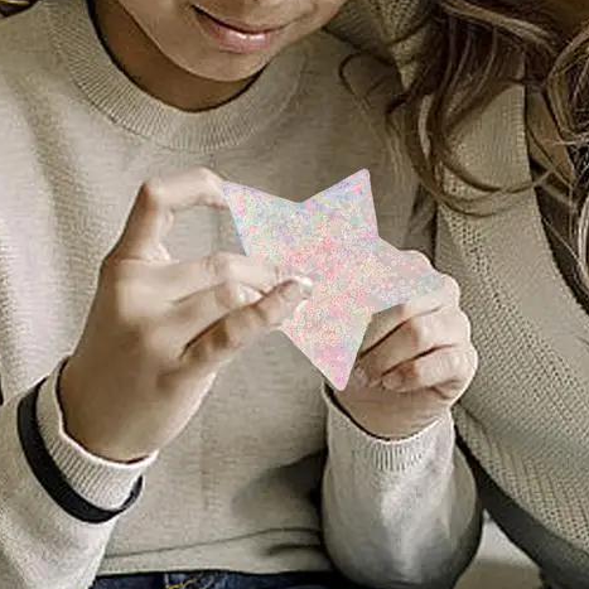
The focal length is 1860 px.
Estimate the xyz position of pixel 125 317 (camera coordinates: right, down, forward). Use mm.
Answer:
(-81, 11, 890)

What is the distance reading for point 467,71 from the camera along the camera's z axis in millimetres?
1151

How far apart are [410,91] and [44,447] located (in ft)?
1.20

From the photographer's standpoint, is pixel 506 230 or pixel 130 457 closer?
pixel 130 457

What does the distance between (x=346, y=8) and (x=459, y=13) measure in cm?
11

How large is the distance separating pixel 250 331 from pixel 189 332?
0.03 m

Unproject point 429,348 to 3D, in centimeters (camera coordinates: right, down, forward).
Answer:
(7, 3, 99)

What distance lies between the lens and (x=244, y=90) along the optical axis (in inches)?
45.6

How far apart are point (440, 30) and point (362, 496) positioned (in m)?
0.30

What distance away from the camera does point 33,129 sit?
1119 mm

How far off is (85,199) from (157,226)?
0.22 meters

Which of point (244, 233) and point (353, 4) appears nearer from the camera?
point (244, 233)

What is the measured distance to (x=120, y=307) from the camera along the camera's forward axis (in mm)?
892

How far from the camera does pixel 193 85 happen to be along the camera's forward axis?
1.14 metres

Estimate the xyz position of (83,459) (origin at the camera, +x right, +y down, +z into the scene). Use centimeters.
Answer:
(-10, 8, 93)

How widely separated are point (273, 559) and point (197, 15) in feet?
1.14

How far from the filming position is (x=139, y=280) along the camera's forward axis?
895 mm

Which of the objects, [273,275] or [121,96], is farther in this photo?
[121,96]

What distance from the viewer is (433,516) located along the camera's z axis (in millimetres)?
1157

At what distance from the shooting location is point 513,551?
145cm

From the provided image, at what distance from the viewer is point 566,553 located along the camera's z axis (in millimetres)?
1228
